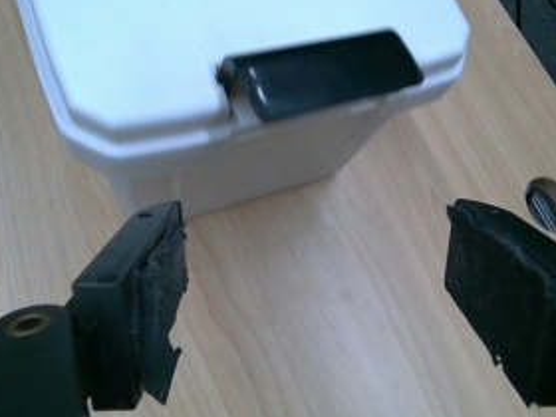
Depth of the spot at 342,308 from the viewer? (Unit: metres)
0.287
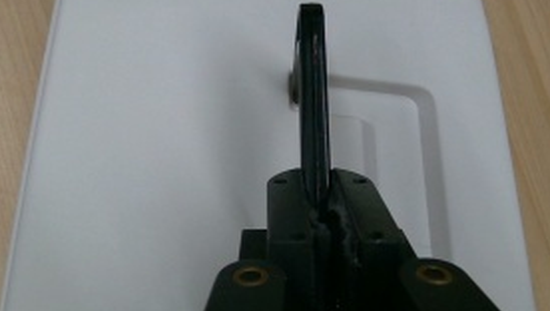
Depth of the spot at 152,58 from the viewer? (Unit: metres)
0.190
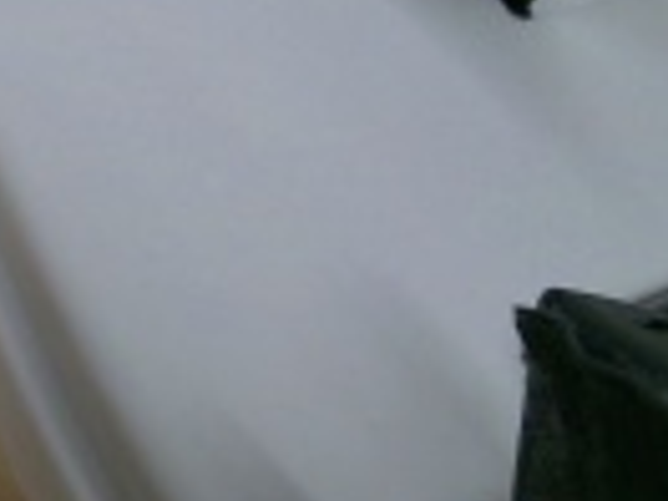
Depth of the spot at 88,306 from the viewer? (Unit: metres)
0.123
